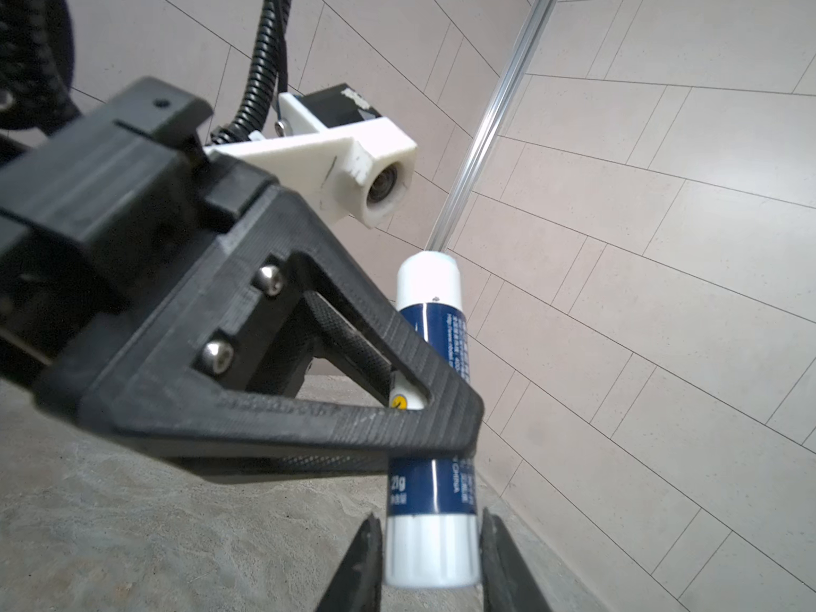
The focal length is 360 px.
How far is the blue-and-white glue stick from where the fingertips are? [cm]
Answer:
1.0 cm
